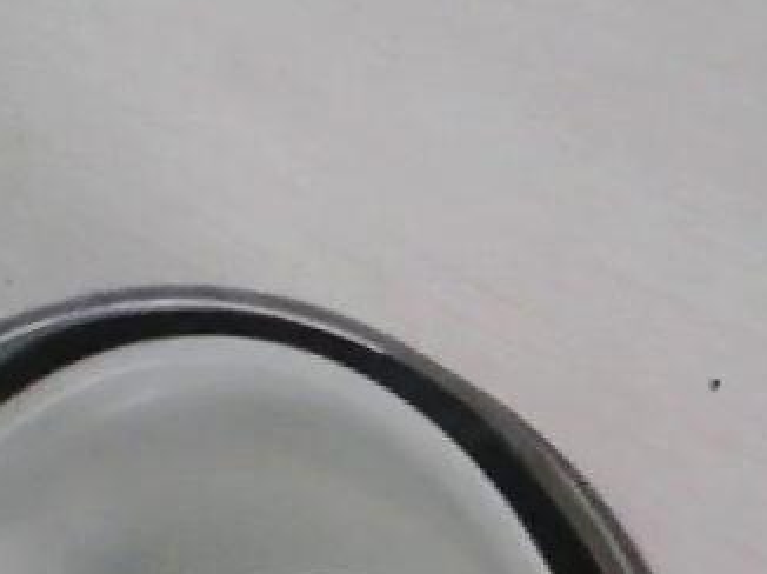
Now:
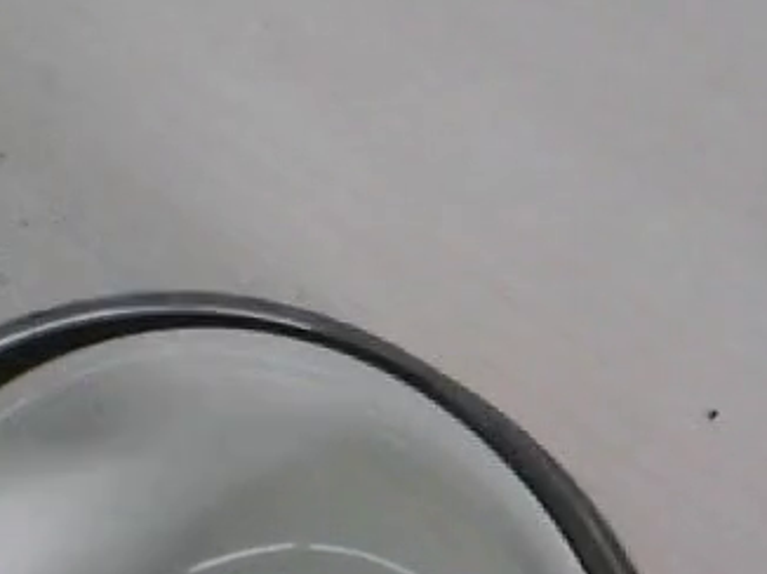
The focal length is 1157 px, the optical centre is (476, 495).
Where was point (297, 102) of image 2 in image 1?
[265, 126]
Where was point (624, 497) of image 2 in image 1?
[632, 480]
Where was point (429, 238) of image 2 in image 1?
[407, 243]
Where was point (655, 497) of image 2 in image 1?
[664, 477]
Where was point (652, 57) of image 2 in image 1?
[614, 34]
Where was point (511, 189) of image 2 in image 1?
[485, 183]
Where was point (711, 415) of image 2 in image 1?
[714, 384]
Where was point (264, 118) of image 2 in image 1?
[234, 146]
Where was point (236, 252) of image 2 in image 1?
[217, 282]
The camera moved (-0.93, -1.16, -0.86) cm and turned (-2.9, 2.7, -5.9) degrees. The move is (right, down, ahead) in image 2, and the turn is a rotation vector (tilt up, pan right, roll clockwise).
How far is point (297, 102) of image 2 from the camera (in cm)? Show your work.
In image 1: (265, 126)
Lens distortion: small
With the camera's turn undone = (265, 126) rotated by (2.9, -2.7, 5.9) degrees = (247, 33)
Parallax in y = 33 − 102 = -69 px
Pixels from centre = 33 − 495 = -462 px
Depth = (focal length × move down − pixels from centre × move ahead) / parallax = (1157 × (-1.16) − (-462) × (-0.86)) / (-69) = (-1342.12 − 397.32) / (-69) = -1739.44 / (-69) = 25.2 cm
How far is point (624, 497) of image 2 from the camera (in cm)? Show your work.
In image 1: (632, 480)
Lens distortion: small
With the camera's turn undone = (632, 480) rotated by (2.9, -2.7, 5.9) degrees = (581, 435)
Parallax in y = 435 − 497 = -62 px
Pixels from centre = 435 − 495 = -60 px
Depth = (focal length × move down − pixels from centre × move ahead) / parallax = (1157 × (-1.16) − (-60) × (-0.86)) / (-62) = (-1342.12 − 51.6) / (-62) = -1393.72 / (-62) = 22.5 cm
